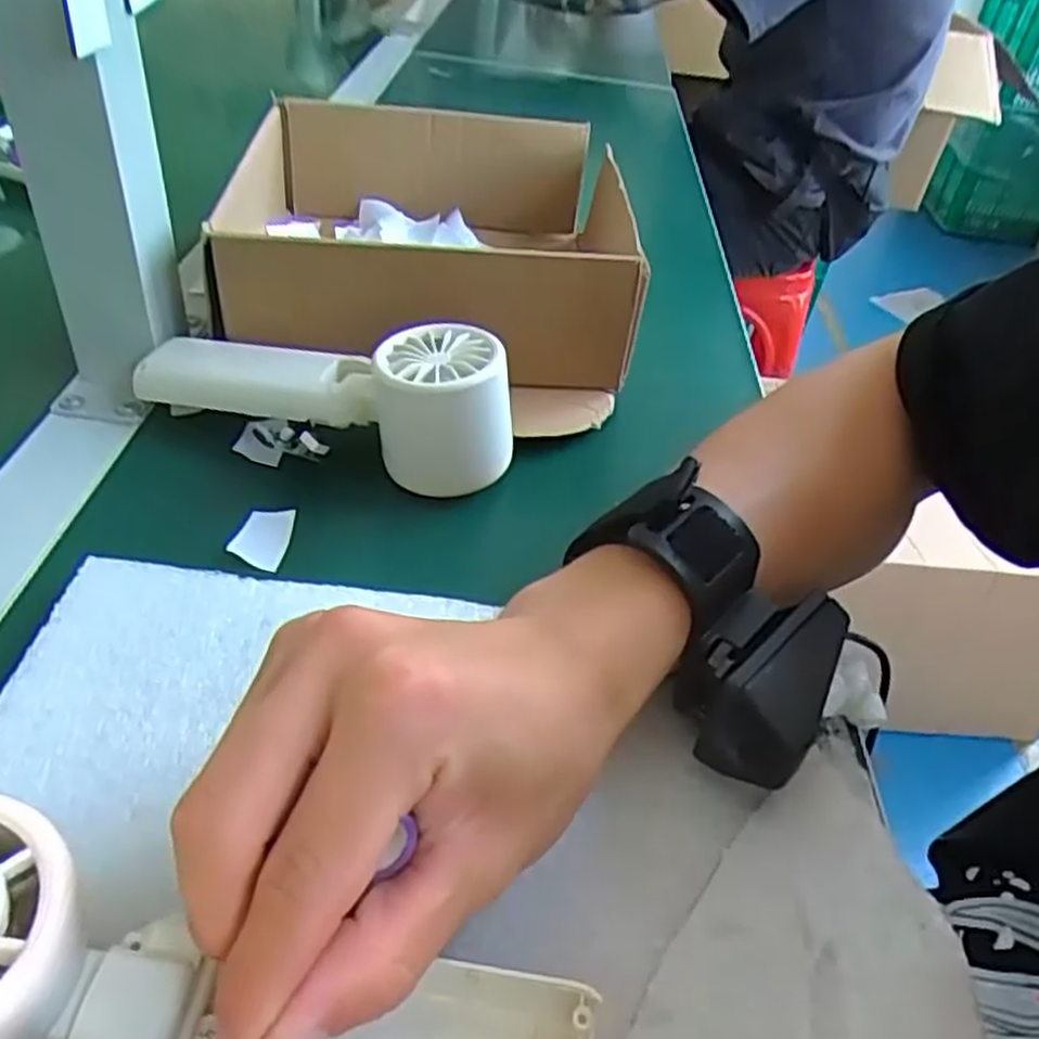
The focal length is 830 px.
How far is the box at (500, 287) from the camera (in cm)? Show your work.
Opposite edges: (205, 265), (649, 265)
Real size ≈ 25.4 cm
Size in the image = 649 - 205 = 444 px
Distance = focal length × real size / size in the image = 830 × 25.4 / 444 = 47.5 cm
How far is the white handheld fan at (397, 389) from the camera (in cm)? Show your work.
Opposite edges: (134, 394), (510, 394)
Real size ≈ 16.3 cm
Size in the image = 510 - 134 = 376 px
Distance = focal length × real size / size in the image = 830 × 16.3 / 376 = 36.0 cm
